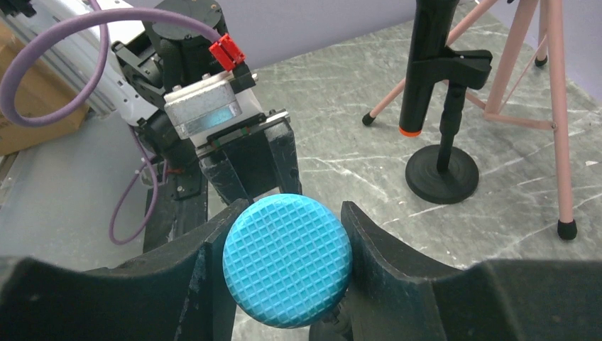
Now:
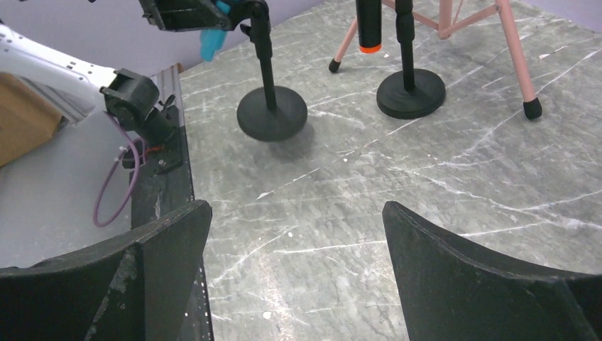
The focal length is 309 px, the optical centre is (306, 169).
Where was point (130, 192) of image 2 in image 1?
[151, 212]
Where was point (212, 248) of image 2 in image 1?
hidden
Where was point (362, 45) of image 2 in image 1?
[403, 127]
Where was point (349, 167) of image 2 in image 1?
hidden
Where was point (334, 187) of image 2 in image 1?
hidden
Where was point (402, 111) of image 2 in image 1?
[430, 195]
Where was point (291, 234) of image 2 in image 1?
hidden
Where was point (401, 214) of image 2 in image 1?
on the gripper
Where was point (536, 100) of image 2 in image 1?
[573, 221]
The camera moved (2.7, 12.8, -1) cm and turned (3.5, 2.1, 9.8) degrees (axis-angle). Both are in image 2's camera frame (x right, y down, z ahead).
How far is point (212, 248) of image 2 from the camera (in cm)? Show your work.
Same point in image 1: hidden, so can't triangulate
Depth ≈ 45.7 cm
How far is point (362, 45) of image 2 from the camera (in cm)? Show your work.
Same point in image 1: (403, 127)
Lens distortion: small
Without the rotation = (403, 127) rotated by (-3.5, -2.1, -9.8) degrees = (383, 132)
Disparity in y = 132 - 45 = 87 px
Pixels from centre = 132 - 169 = -37 px
Depth = (focal length · move down - pixels from centre · move ahead) / disparity = (309 · 12.8 - (-37) · (-1)) / 87 = (3955.2 - 37) / 87 = 3918.2 / 87 = 45.0 cm
